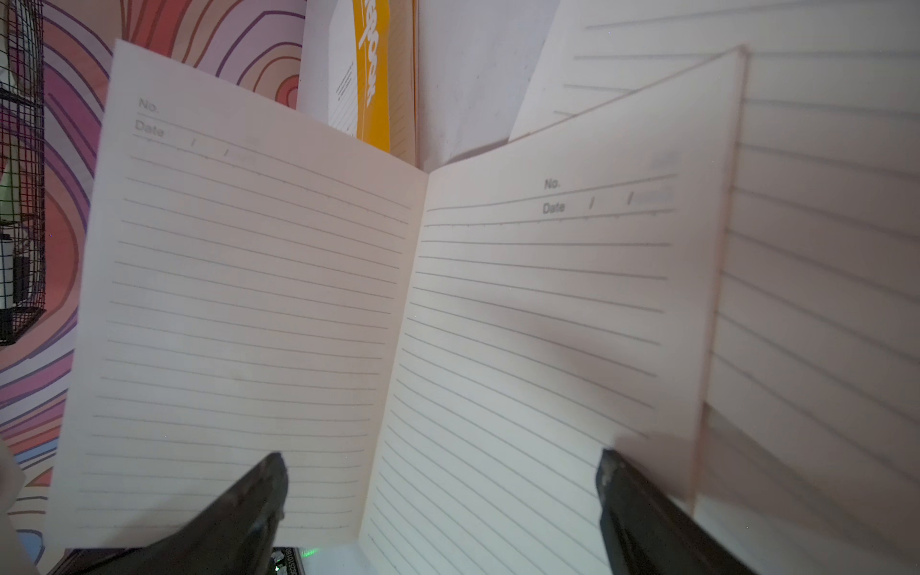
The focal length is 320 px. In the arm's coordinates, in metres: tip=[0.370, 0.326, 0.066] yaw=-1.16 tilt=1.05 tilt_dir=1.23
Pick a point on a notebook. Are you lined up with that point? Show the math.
Notebook: pixel (458, 326)
Spot straight below the gripper: (542, 443)
Error right in the picture ≈ -0.045 m
Error up in the picture ≈ 0.042 m
Picture right, in the arm's axes = (cos(yaw), sin(yaw)) = (cos(-1.16), sin(-1.16)) = (0.399, -0.917)
Picture up, in the arm's axes = (-sin(yaw), cos(yaw)) = (0.917, 0.399)
Move = error right · picture right + error up · picture up = -0.045 · (0.399, -0.917) + 0.042 · (0.917, 0.399) = (0.021, 0.058) m
Target = tip + move = (0.370, 0.326) + (0.021, 0.058) = (0.391, 0.384) m
Length of the move = √(0.021² + 0.058²) = 0.062 m
Lined up (within 0.02 m)? 0.062 ≥ 0.02, so no
